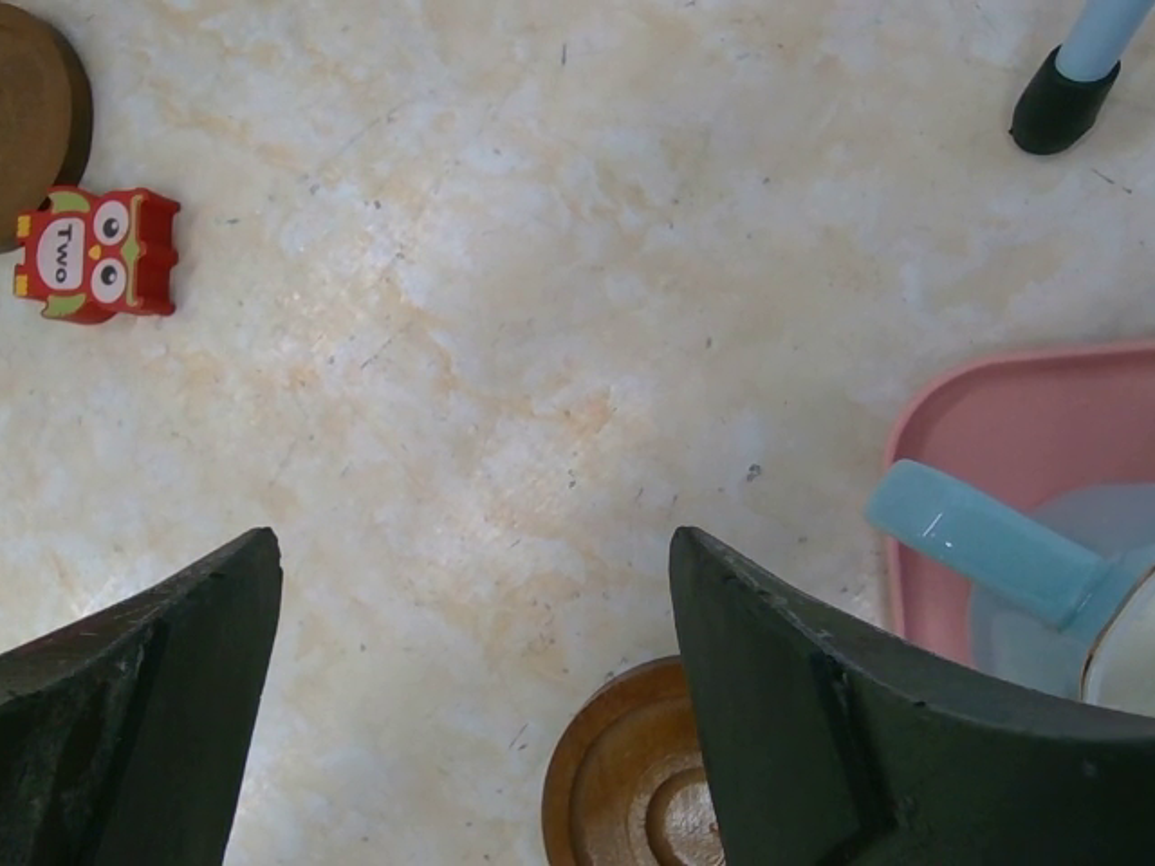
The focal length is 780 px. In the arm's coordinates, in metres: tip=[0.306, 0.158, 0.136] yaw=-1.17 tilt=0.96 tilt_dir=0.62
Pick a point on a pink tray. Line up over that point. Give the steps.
Pink tray: at (1067, 406)
Where the gripper would land: (587, 518)
Offset right in the image ≈ 0.140 m
Offset up in the image ≈ 0.034 m
Image right, in the arm's axes = (cos(yaw), sin(yaw)) = (cos(-1.17), sin(-1.17)) = (0.390, -0.921)
Image up, in the arm's axes = (-sin(yaw), cos(yaw)) = (0.921, 0.390)
Move = offset right * image right + offset up * image up = 0.140 * (0.390, -0.921) + 0.034 * (0.921, 0.390) = (0.086, -0.116) m
Target = tip + move = (0.306, 0.158) + (0.086, -0.116) = (0.392, 0.042) m
Length of the move = sqrt(0.086^2 + (-0.116)^2) = 0.144 m
Lined up to begin with (within 0.02 m)? 0.144 >= 0.02, so no
